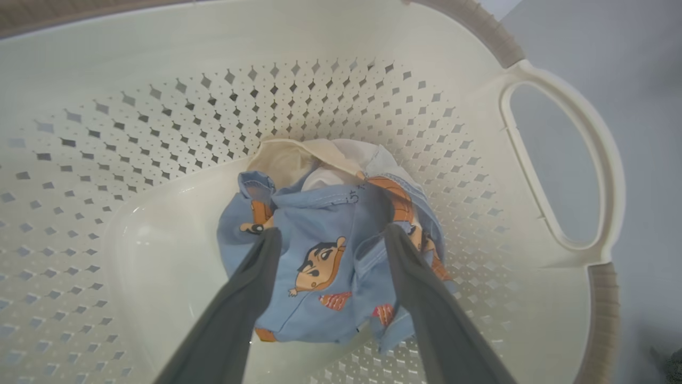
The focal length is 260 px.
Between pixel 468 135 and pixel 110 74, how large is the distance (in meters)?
0.171

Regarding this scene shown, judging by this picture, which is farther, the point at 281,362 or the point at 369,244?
the point at 281,362

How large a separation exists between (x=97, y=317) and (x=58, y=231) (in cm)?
5.7

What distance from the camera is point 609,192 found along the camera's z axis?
112mm

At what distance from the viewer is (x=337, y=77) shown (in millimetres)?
142

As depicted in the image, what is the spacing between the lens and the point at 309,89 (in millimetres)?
144

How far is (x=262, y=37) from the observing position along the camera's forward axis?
0.345 feet

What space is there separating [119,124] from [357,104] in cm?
12.4

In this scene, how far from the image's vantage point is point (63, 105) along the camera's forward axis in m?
0.090

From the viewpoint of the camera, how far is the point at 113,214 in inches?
6.04

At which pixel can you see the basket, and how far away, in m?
(560, 159), 0.307 m

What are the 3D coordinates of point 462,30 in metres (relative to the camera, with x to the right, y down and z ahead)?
(0.057, -0.073, 0.119)

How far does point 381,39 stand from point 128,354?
22.8cm

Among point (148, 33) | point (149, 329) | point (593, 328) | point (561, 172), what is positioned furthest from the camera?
point (561, 172)

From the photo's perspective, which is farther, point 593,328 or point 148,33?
point 593,328

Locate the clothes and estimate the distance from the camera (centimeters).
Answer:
(319, 256), 13.0 centimeters

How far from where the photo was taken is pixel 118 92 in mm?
98

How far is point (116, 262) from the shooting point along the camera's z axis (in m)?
0.159

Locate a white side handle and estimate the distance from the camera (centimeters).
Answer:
[596, 134], 11.0 centimeters

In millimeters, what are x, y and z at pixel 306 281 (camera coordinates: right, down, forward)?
(-17, 48, 129)
